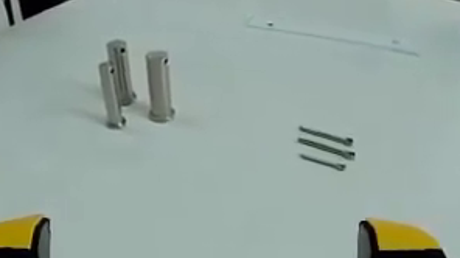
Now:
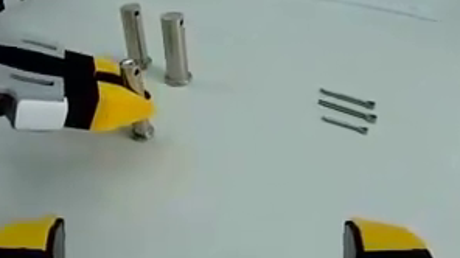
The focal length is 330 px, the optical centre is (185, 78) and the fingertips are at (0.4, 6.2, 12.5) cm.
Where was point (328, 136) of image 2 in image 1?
[307, 174]
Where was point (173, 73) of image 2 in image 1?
[157, 110]
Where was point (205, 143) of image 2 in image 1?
[187, 180]
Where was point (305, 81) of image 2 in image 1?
[285, 119]
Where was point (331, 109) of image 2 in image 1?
[310, 147]
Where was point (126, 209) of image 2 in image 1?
[110, 241]
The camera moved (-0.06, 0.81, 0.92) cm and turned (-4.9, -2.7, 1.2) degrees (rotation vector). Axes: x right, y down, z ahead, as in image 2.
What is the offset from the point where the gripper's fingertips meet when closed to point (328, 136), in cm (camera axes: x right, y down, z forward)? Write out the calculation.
In image 1: (307, 174)
Lens distortion: too large to triangulate
Estimated depth: about 22.8 cm
Right of the camera: about 10.7 cm
Down from the camera: about 4.4 cm
Offset = (right, down, depth) - fingertips = (10.7, 4.4, 22.8) - (0.4, 6.2, 12.5) = (10.3, -1.8, 10.3) cm
Between the fingers? no
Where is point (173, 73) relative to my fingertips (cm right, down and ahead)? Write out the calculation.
In image 1: (157, 110)
Lens distortion: small
With the camera's turn undone = (157, 110) rotated by (4.9, 2.7, -1.2) degrees = (173, 82)
Shift in y = 82 - 73 = 9 px, too small to triangulate
Estimated depth: about 29.6 cm
Right of the camera = (x - centre x) * depth / focal length = (173 - 185) * 29.6 / 330 = -1.1 cm
Down from the camera = (y - centre y) * depth / focal length = (73 - 78) * 29.6 / 330 = -0.4 cm
Offset = (right, down, depth) - fingertips = (-1.1, -0.4, 29.6) - (0.4, 6.2, 12.5) = (-1.5, -6.6, 17.1) cm
Between the fingers? no
